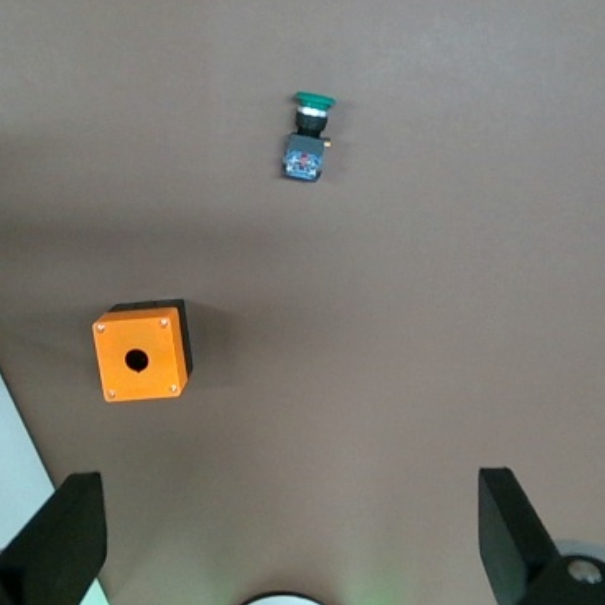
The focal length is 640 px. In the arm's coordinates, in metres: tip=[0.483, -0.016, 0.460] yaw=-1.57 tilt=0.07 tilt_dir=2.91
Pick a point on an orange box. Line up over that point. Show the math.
Orange box: at (142, 341)
Going straight down, the gripper lands at: (325, 224)
Gap right in the picture: about -0.168 m
Gap up in the picture: about -0.097 m
Picture right, in the arm's axes = (cos(yaw), sin(yaw)) = (cos(-1.57), sin(-1.57)) = (0.001, -1.000)
Picture up, in the arm's axes = (-sin(yaw), cos(yaw)) = (1.000, 0.001)
Move = gap right * picture right + gap up * picture up = -0.168 * (0.001, -1.000) + (-0.097) * (1.000, 0.001) = (-0.097, 0.168) m
New position = tip + move = (0.483, -0.016) + (-0.097, 0.168) = (0.386, 0.152) m
Distance to move = sqrt((-0.097)^2 + 0.168^2) = 0.194 m
Lined up to begin with (within 0.02 m)? 0.194 >= 0.02, so no
